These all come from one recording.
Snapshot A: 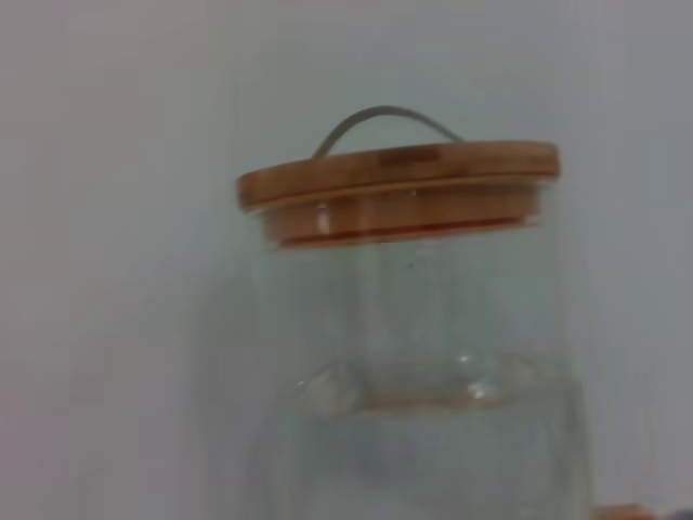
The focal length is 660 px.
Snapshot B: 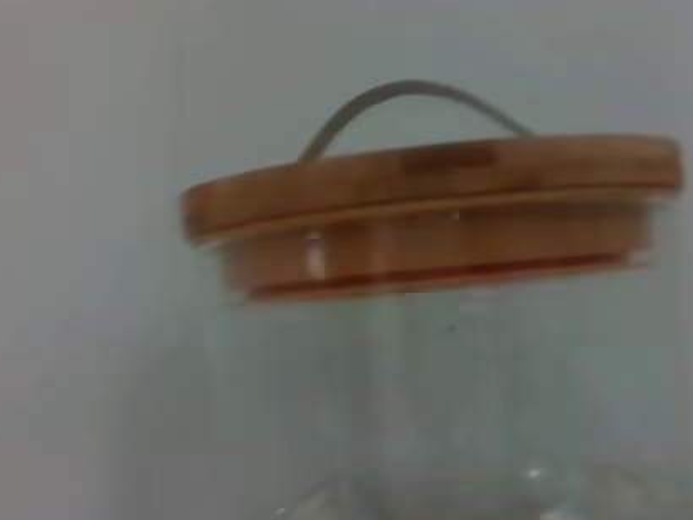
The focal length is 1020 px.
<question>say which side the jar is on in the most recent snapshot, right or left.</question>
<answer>Right.</answer>
